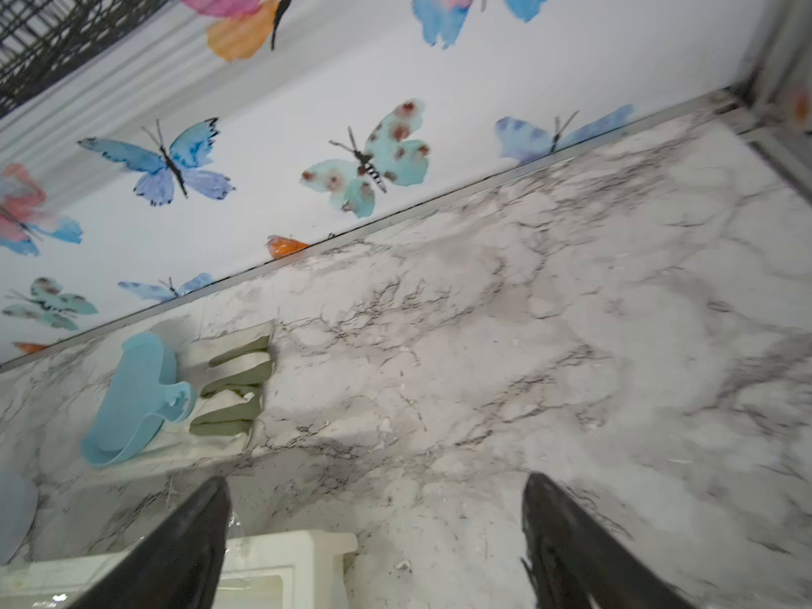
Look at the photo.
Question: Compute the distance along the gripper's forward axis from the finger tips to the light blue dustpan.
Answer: 25.7 cm.

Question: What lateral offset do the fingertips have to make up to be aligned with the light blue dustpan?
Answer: 27.0 cm to the left.

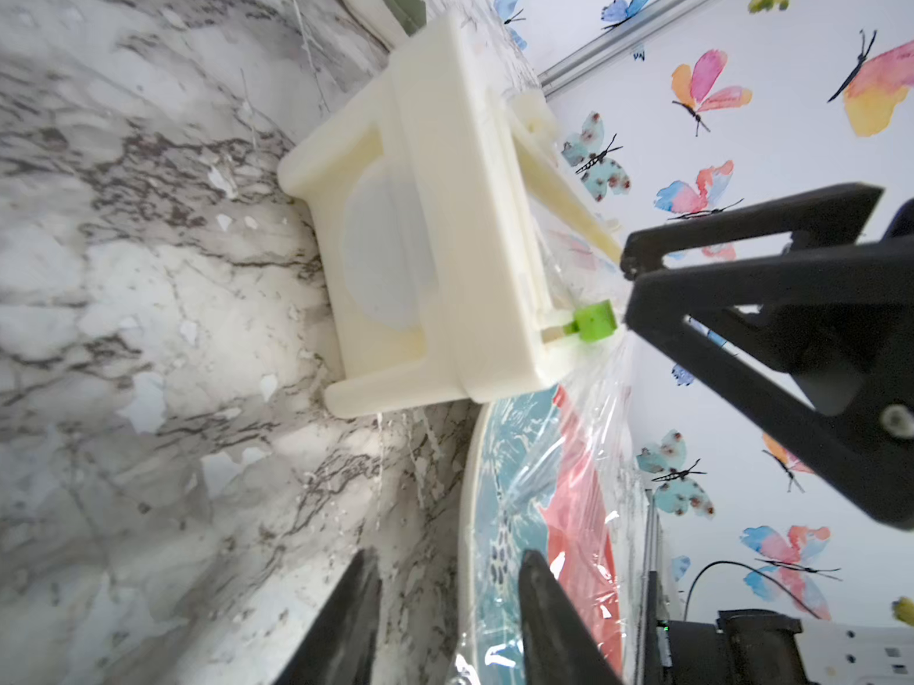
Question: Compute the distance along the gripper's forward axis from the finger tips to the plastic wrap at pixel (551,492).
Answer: 11.4 cm.

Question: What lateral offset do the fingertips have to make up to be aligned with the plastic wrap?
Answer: 6.7 cm to the right.

